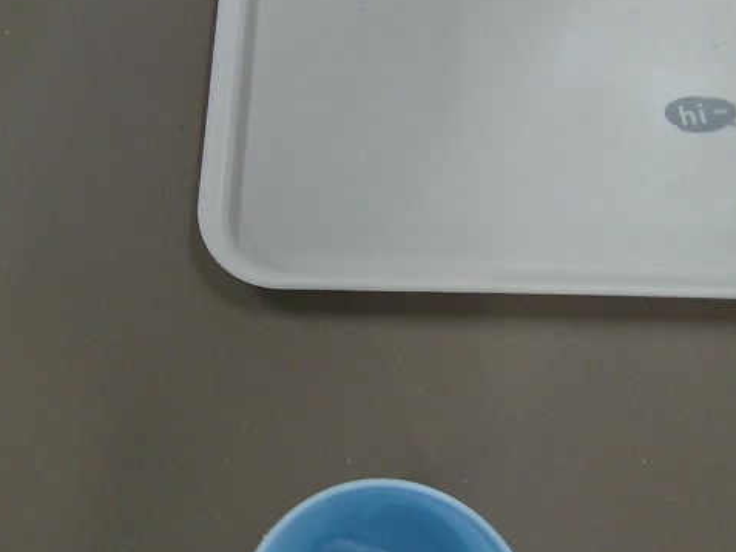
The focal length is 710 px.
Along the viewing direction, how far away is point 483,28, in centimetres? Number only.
31.1
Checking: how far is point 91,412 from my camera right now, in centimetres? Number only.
27.9
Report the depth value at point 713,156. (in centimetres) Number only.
29.2
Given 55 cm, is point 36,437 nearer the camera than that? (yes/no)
yes
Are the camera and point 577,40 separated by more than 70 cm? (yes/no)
no
